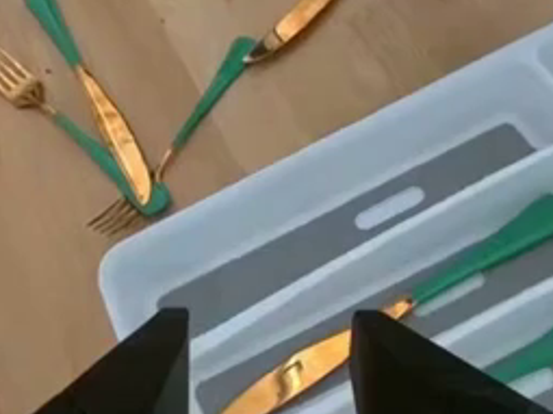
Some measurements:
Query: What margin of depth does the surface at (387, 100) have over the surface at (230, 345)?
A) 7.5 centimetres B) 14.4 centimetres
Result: A
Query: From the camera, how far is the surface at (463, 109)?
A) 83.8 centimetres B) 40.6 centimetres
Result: B
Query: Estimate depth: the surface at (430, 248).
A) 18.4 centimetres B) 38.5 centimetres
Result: B
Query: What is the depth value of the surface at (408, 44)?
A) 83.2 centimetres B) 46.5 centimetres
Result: B
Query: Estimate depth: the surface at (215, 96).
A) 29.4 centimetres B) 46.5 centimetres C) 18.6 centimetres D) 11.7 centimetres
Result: B
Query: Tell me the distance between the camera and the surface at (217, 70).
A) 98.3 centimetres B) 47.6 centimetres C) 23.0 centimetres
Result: B
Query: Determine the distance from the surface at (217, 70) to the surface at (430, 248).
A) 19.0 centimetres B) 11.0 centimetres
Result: A
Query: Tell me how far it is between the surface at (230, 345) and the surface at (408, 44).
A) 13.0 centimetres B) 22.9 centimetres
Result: B
